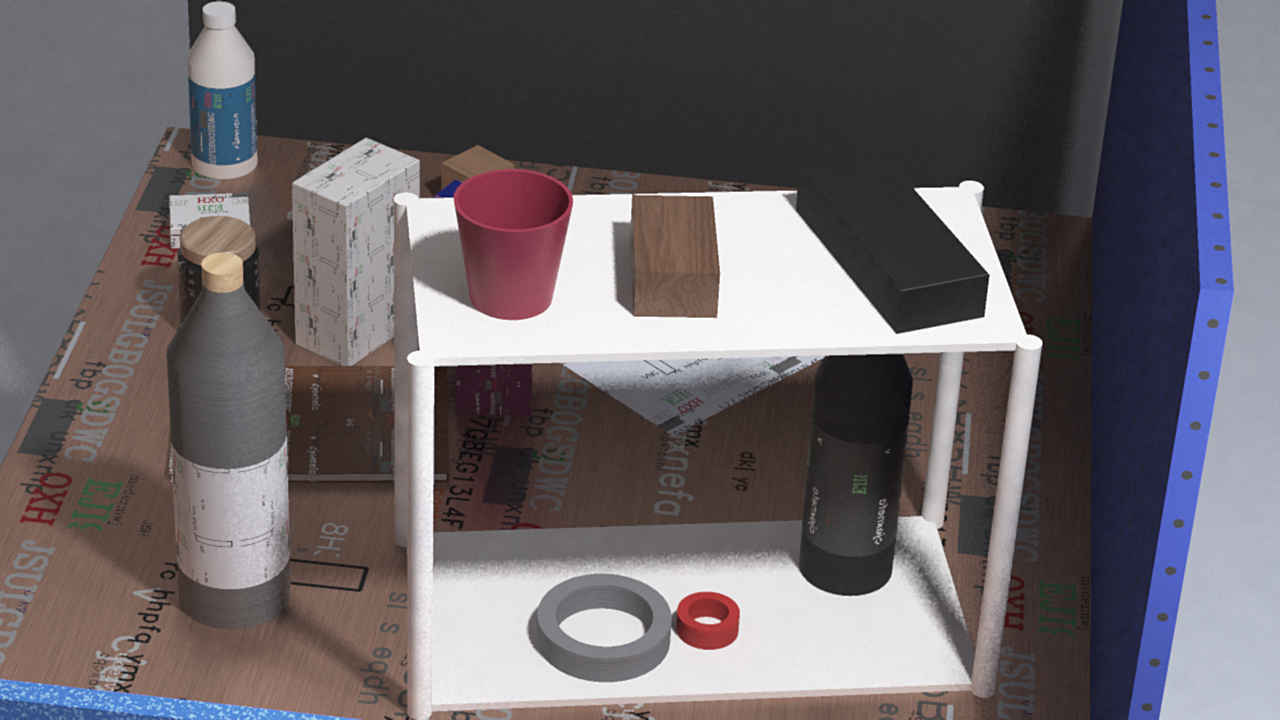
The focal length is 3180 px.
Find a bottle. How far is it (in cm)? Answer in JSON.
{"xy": [855, 472], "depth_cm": 247.4}
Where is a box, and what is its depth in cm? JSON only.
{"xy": [348, 250], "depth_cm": 272.2}
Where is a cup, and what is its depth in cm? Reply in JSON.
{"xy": [512, 240], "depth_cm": 222.5}
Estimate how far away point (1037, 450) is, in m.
2.730
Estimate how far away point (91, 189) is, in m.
4.560
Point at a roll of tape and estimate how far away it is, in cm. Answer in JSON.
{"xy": [703, 631], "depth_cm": 247.0}
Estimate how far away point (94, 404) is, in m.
2.729
